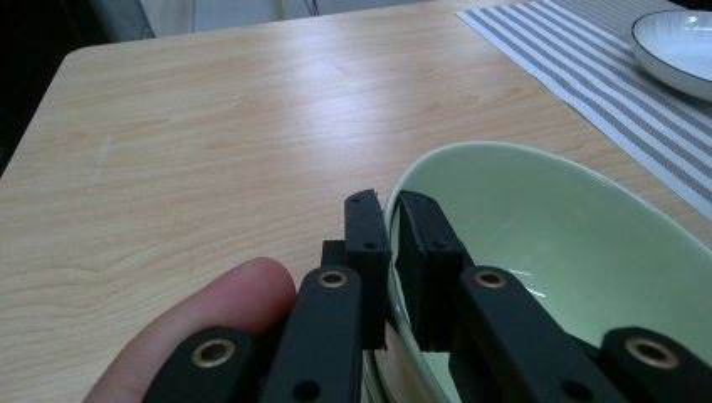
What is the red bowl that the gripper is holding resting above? The bowl is green, not red
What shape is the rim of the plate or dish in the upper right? Its rim is curved and looks round.
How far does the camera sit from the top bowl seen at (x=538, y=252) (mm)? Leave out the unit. 163
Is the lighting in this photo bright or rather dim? Rather dim
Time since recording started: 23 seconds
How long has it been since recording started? It has been 23 seconds since recording started.
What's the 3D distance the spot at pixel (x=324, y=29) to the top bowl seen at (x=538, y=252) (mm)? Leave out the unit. 408
